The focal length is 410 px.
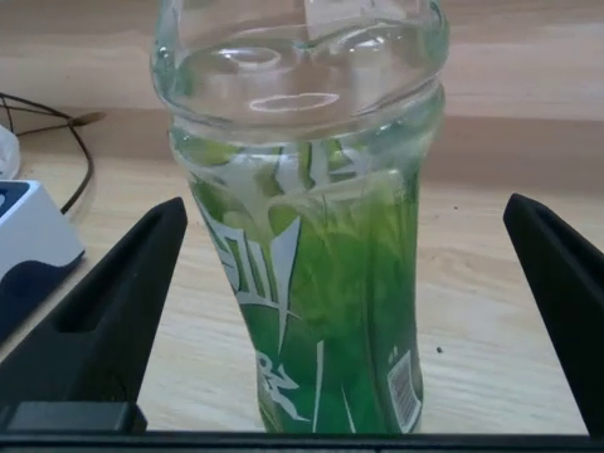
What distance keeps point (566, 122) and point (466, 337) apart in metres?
0.257

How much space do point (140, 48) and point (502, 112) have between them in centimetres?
45.8

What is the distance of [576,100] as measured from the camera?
381 millimetres

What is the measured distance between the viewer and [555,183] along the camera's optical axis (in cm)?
28.8

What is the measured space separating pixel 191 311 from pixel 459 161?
23.3 centimetres

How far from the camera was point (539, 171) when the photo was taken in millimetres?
301

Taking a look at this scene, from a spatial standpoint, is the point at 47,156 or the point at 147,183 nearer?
the point at 147,183

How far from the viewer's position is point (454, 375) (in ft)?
0.621

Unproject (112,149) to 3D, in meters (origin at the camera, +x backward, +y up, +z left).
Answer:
(-0.453, 0.085, 0.206)

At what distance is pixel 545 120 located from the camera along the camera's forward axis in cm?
35.9

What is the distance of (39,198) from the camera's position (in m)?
0.282

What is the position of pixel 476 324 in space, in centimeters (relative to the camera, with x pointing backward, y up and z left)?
(-20.9, -5.1, -9.1)

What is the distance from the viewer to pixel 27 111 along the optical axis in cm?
61.0

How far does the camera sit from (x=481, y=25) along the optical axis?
1.234 feet

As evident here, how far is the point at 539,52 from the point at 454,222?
226 millimetres

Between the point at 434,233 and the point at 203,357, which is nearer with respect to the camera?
the point at 203,357

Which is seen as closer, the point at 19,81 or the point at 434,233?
the point at 434,233

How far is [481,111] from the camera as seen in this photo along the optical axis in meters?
0.389

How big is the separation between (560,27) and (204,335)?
39.4 cm

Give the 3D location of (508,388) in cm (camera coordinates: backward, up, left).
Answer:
(-18.1, -7.4, -9.4)

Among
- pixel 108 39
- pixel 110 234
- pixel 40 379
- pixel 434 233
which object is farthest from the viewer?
pixel 108 39

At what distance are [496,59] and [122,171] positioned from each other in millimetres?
383

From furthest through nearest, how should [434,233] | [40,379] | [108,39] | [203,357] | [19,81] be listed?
1. [19,81]
2. [108,39]
3. [434,233]
4. [203,357]
5. [40,379]
